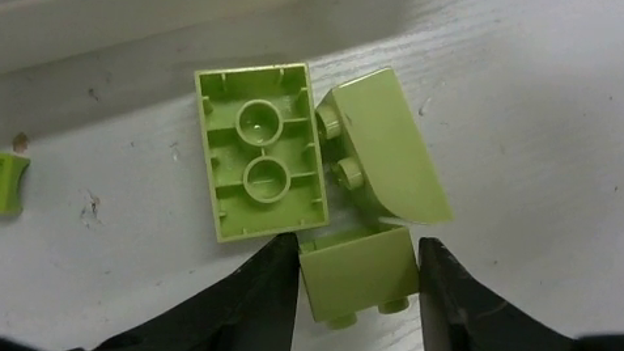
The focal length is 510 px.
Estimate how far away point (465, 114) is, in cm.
18.3
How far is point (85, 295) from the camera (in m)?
0.150
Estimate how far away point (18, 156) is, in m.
0.139
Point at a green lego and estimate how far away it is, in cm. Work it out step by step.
Position in the image: (255, 111)
Opposite edges: (250, 69), (274, 233)
Span in pixels = √((274 − 250)² + (233 − 69)²) = 166 px
True span ≈ 4.6 cm
Distance = focal length × true span / span in pixels = 510 × 4.6 / 166 = 14.1 cm
